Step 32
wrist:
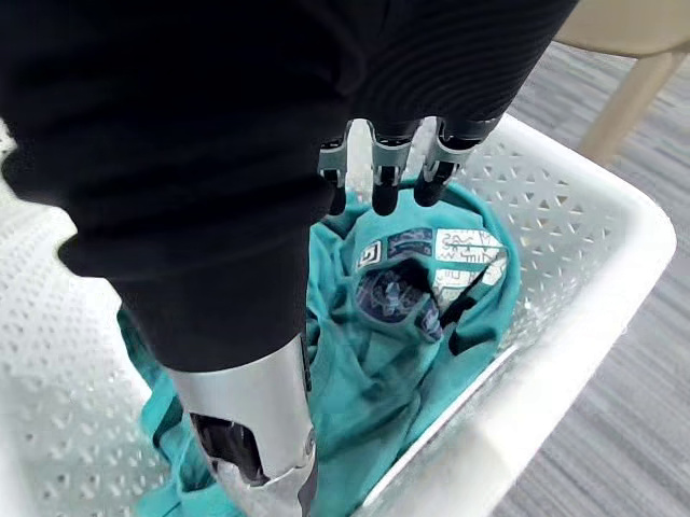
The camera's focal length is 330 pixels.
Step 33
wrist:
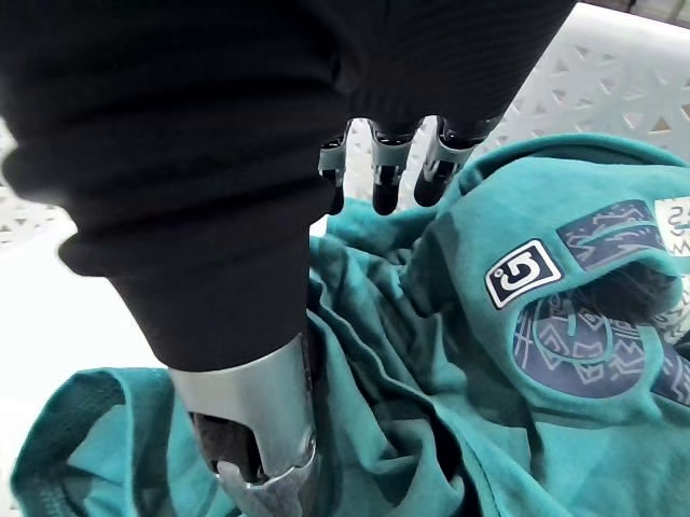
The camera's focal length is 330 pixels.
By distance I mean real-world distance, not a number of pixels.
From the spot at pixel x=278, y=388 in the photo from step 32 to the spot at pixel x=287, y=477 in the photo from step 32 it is 2.3 cm.
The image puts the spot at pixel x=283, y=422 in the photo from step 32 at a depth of 7.2 cm.
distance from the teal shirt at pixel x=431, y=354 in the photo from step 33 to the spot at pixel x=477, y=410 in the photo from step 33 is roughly 2.4 cm
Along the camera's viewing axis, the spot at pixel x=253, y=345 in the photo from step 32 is 6.2 cm out.
